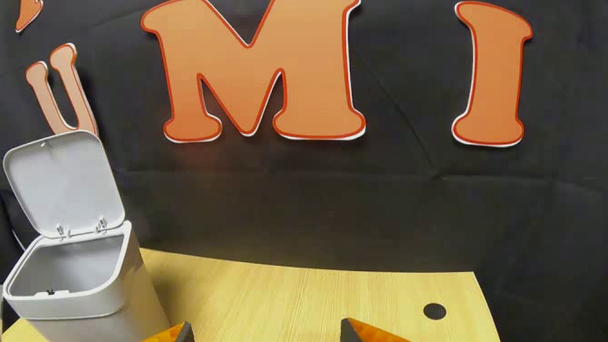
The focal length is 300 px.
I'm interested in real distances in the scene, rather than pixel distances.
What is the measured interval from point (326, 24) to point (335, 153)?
27.1 cm

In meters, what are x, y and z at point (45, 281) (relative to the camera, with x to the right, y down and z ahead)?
(-0.482, 0.225, 0.353)

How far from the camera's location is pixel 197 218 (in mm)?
643

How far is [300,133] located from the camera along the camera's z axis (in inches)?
21.42

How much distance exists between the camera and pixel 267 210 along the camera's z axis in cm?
62.4

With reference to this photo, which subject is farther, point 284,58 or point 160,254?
point 160,254

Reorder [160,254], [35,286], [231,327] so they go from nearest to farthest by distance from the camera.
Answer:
[35,286] → [231,327] → [160,254]

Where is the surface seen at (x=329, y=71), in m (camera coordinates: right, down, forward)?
(0.050, -0.199, 0.491)

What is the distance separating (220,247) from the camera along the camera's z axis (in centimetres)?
68.4

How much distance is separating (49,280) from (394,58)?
0.80 meters

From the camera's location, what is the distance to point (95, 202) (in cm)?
43.4

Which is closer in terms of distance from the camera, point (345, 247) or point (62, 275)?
point (62, 275)

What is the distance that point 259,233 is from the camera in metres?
0.66

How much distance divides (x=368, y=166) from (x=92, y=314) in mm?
548

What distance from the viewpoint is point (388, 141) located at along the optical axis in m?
0.54

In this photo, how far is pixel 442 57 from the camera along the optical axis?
1.464 feet

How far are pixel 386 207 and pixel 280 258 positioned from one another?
0.963ft

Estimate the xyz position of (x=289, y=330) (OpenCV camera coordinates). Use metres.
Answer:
(-0.017, 0.349, 0.492)

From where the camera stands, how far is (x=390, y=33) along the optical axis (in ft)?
1.45

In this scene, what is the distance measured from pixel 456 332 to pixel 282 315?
0.38m

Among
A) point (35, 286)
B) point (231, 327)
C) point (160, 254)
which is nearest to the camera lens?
point (35, 286)

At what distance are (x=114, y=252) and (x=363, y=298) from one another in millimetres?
540
